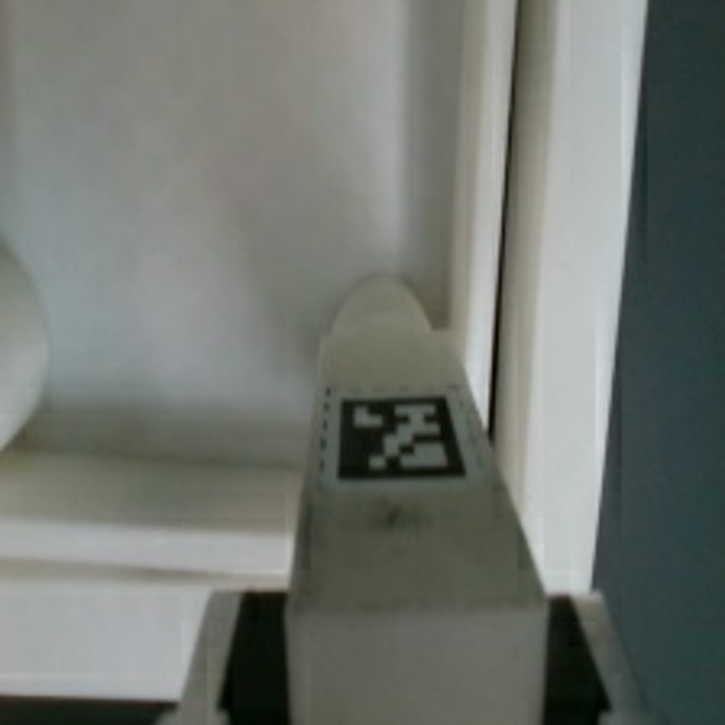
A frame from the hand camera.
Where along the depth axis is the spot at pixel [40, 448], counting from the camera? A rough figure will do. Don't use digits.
Six inches
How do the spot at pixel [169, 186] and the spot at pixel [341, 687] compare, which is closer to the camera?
The spot at pixel [341, 687]
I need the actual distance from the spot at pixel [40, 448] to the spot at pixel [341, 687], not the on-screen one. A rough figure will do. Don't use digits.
Five inches
